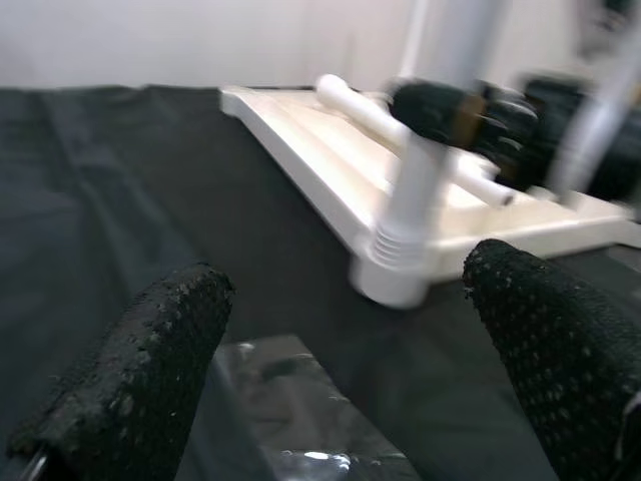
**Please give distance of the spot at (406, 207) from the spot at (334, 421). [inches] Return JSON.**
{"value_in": 4.7}

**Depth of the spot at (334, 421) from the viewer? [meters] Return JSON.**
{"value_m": 0.203}

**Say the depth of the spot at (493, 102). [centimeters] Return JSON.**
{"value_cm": 18.3}

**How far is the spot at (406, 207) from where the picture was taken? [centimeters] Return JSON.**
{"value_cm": 23.0}

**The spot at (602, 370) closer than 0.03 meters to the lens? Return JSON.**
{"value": false}

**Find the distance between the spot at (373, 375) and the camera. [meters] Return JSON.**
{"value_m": 0.230}

